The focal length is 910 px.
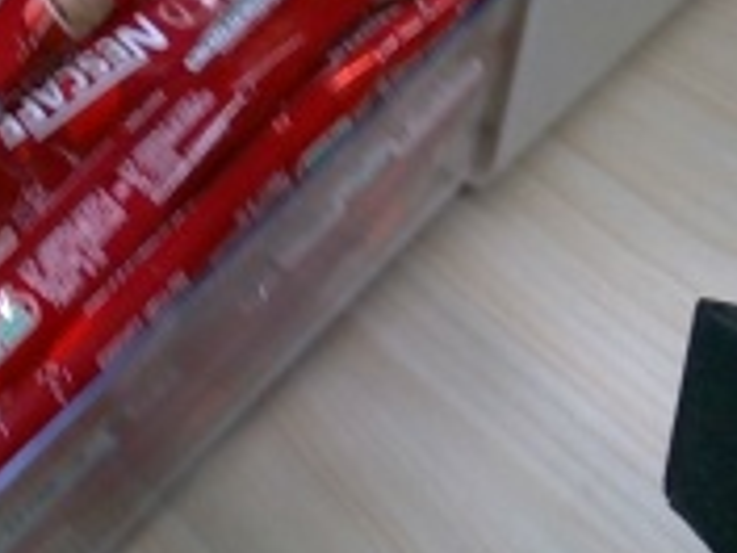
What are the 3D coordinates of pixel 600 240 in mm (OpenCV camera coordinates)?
(55, -9, 234)

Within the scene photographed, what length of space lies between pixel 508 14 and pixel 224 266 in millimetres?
72

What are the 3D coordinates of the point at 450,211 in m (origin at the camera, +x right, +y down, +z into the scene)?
(0.019, -0.016, 0.236)

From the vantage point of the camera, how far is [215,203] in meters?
0.15

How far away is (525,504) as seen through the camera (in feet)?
0.65

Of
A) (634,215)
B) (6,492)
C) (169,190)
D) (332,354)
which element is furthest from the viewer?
(634,215)

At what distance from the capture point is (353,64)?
0.16 metres

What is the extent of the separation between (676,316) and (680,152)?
0.05 m

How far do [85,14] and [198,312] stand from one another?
0.06 m

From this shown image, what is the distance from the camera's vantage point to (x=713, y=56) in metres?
0.27

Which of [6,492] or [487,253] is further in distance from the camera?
[487,253]

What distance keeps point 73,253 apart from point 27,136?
0.03 m

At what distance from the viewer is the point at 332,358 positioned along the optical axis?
0.21m

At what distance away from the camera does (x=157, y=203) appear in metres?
0.15

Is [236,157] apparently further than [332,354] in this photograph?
No

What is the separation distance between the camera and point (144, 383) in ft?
0.49

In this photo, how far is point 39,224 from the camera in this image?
0.15 meters
